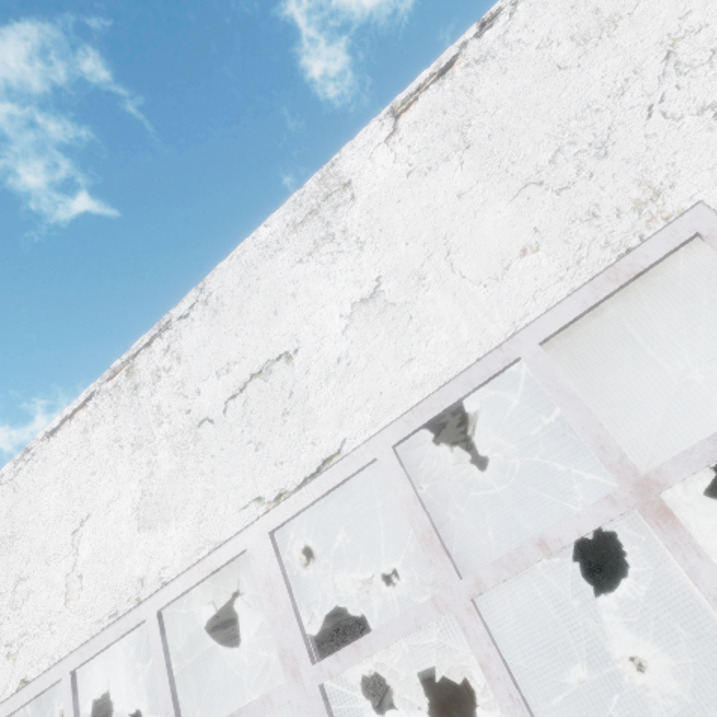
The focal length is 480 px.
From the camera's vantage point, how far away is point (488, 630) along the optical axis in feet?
9.49

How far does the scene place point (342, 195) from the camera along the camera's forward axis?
476cm

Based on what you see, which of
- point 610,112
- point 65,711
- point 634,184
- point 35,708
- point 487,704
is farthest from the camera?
point 35,708

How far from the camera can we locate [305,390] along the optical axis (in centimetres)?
420

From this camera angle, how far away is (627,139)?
11.3ft

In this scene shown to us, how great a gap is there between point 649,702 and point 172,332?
18100 mm

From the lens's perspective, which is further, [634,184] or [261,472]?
[261,472]

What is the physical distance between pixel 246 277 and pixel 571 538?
12.7ft

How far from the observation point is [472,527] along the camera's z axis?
17.1 meters

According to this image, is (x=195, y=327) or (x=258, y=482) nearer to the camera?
(x=258, y=482)

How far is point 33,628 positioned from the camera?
16.6ft

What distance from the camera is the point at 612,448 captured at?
112 inches

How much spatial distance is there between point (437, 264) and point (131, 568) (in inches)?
158

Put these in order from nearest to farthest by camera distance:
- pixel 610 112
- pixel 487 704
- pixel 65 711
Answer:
pixel 610 112 → pixel 65 711 → pixel 487 704

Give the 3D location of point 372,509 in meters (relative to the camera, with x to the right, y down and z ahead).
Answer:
(0.33, 3.50, 10.90)

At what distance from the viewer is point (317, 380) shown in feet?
13.7

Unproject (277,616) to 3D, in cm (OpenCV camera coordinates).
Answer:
(-62, 200, 364)

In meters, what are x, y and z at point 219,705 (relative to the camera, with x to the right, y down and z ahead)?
(-6.35, 15.85, 21.25)

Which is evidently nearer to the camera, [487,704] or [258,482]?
[258,482]

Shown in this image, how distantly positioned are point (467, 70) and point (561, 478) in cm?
1544

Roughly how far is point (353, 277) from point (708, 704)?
49.5 feet

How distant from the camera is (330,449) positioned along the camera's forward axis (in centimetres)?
385

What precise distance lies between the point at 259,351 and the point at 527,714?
3.48 meters
